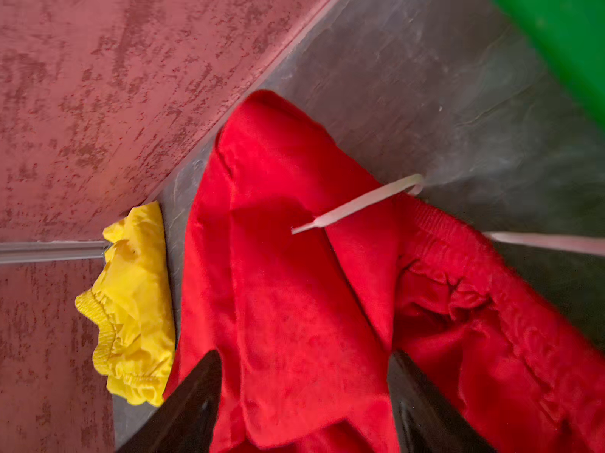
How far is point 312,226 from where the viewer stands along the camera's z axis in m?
0.146

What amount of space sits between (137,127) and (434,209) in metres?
0.390

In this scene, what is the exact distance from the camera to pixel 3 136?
0.306 m

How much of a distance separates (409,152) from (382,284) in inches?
4.27

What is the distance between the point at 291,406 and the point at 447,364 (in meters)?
0.094

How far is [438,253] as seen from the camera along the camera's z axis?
15.6 centimetres

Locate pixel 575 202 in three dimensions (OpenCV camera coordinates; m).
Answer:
(0.152, -0.013, 0.141)

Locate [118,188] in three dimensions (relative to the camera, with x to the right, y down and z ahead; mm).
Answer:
(-358, -69, 492)

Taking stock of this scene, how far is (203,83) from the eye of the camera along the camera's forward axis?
0.315 m

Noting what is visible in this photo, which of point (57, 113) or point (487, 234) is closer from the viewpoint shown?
point (487, 234)

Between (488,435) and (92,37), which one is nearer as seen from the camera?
(488,435)

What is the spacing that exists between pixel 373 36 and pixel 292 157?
15.5 cm

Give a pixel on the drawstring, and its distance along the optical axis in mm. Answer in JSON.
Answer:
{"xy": [359, 206], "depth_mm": 136}

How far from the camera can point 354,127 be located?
22.7cm

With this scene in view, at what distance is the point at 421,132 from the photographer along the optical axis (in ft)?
0.629

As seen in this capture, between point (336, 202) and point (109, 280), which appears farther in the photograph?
point (109, 280)

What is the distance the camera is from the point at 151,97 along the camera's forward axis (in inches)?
12.34

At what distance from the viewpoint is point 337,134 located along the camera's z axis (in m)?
0.237
